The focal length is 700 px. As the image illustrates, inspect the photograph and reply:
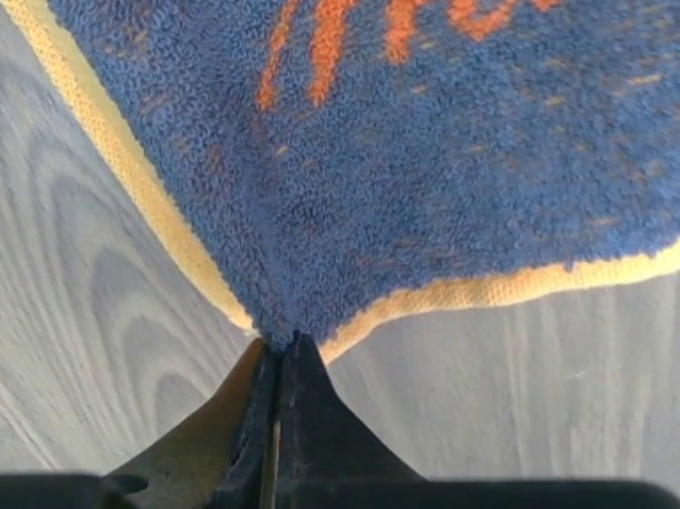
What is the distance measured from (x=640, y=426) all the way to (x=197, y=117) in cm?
16.4

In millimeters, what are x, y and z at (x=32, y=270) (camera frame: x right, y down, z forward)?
(-70, 4, 156)

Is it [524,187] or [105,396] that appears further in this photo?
[105,396]

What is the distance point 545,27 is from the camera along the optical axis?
0.422 ft

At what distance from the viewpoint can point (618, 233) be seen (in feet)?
0.511

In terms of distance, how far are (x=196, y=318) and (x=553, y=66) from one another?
0.319 ft

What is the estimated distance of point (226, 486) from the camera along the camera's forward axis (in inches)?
2.82

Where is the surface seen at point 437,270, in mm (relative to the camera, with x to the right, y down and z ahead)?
(21, 4, 156)

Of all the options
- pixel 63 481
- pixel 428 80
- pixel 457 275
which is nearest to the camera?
pixel 63 481

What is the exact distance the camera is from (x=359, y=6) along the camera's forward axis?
0.404 feet

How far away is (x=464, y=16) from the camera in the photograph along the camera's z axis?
0.411ft

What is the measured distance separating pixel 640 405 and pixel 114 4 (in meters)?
0.178

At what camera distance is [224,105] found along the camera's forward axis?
0.430ft

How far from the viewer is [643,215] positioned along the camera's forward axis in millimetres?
154

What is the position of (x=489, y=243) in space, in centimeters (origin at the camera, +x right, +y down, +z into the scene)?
(3.2, -0.2, 15.4)

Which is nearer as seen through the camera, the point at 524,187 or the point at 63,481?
the point at 63,481

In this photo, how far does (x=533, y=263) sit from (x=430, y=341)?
0.037m

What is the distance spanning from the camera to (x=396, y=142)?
0.459ft

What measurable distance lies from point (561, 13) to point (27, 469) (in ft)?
0.599

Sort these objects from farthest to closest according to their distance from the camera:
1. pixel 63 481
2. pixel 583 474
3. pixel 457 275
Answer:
1. pixel 583 474
2. pixel 457 275
3. pixel 63 481

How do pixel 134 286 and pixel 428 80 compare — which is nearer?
pixel 428 80

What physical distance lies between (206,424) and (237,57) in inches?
2.65

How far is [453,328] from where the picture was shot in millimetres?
181
